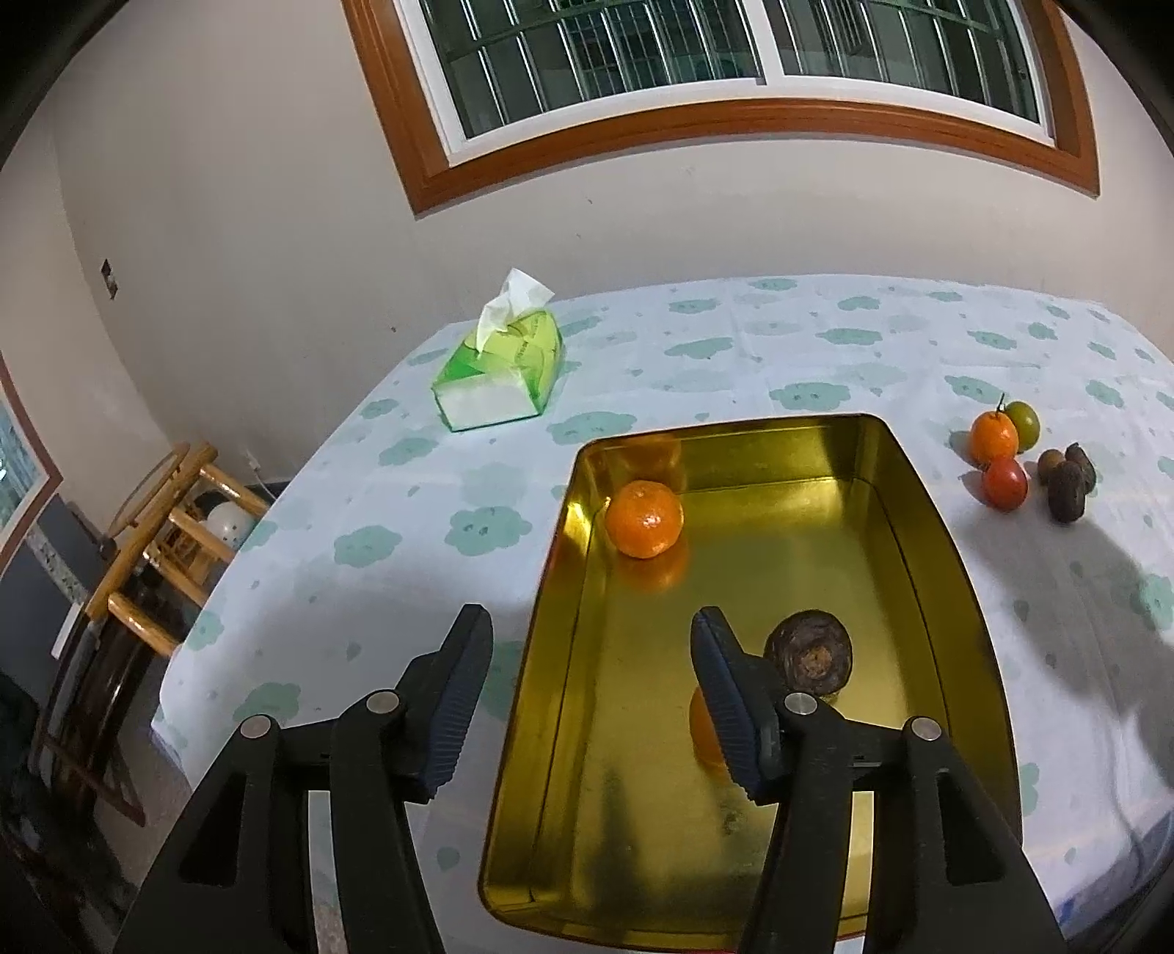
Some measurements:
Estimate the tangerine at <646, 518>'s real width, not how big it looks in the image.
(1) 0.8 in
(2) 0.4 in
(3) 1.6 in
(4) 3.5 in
(3)
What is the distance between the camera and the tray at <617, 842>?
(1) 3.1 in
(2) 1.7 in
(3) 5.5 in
(3)
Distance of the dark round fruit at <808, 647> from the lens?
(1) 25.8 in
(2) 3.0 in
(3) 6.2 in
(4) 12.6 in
(3)
